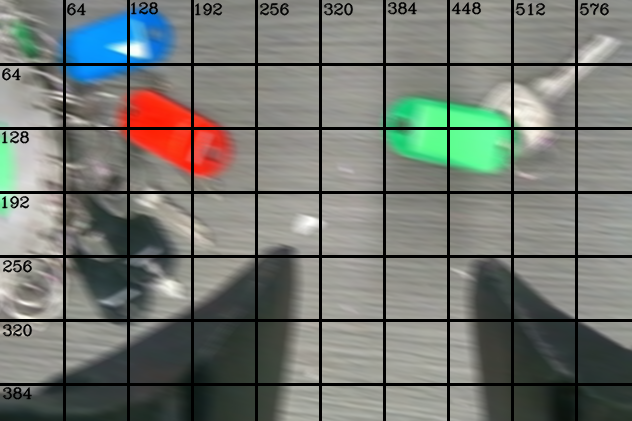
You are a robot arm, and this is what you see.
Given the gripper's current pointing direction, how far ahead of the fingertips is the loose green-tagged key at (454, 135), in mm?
79
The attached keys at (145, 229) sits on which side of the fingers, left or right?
left
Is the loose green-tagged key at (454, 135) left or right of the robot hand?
right
